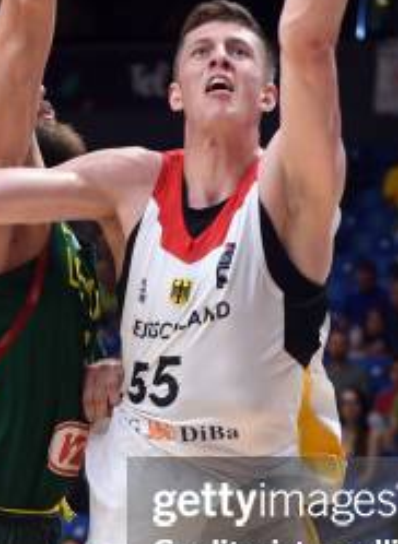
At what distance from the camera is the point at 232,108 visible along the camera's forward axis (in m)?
4.74

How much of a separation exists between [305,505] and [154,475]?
0.36 metres

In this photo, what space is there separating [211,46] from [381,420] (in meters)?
8.29

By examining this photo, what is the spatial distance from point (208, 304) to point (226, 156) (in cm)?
39

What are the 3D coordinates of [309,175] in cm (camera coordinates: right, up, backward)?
(25, 21, -450)

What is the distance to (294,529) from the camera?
4.71 meters

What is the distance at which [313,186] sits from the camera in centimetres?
450

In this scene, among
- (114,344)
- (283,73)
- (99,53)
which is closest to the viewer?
(283,73)

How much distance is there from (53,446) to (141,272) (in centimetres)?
47

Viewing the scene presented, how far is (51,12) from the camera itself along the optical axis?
15.3 ft

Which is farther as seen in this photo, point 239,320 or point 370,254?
point 370,254

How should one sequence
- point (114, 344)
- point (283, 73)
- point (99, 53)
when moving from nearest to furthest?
point (283, 73) < point (114, 344) < point (99, 53)

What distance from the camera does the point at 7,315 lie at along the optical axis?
15.7 ft

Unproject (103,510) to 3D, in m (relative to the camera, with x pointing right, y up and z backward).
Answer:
(-0.22, -0.56, -4.78)

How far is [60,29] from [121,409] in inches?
582

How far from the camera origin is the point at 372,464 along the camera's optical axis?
6723 mm

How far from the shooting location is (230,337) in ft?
15.1

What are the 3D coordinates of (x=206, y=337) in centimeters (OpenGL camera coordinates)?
(2, -15, -462)

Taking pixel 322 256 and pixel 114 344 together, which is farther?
pixel 114 344

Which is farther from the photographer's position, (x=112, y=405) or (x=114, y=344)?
(x=114, y=344)

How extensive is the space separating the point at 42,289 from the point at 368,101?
1290 centimetres

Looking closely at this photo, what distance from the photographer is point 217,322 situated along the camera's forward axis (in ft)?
15.1

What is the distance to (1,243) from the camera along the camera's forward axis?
15.8ft
